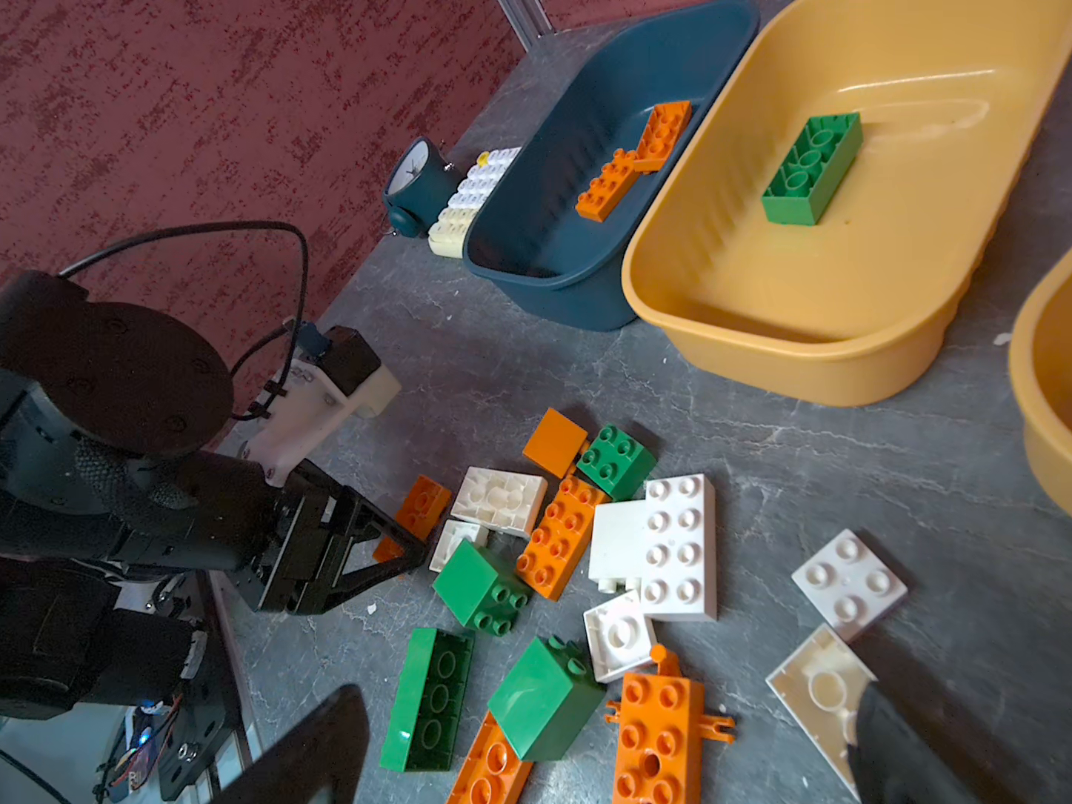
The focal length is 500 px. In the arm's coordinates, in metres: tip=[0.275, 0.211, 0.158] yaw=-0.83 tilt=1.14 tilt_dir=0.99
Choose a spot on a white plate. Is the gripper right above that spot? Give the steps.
White plate: pixel (819, 693)
Going straight down, the gripper lands at: (776, 767)
Error right in the picture ≈ 0.025 m
Error up in the picture ≈ 0.021 m
Picture right, in the arm's axes = (cos(yaw), sin(yaw)) = (cos(-0.83), sin(-0.83)) = (0.675, -0.738)
Picture up, in the arm's axes = (-sin(yaw), cos(yaw)) = (0.738, 0.675)
Move = error right * picture right + error up * picture up = 0.025 * (0.675, -0.738) + 0.021 * (0.738, 0.675) = (0.032, -0.004) m
New position = tip + move = (0.275, 0.211) + (0.032, -0.004) = (0.307, 0.207) m
Length of the move = sqrt(0.032^2 + (-0.004)^2) = 0.032 m
Lined up (within 0.02 m)? 0.032 >= 0.02, so no
